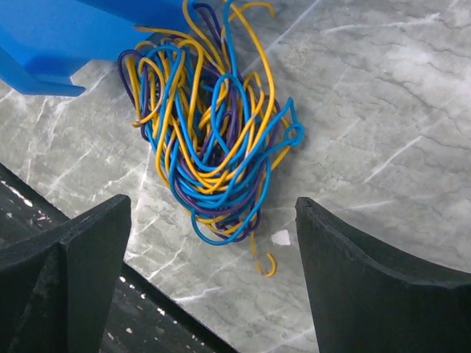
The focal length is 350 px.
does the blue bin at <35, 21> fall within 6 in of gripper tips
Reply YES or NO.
YES
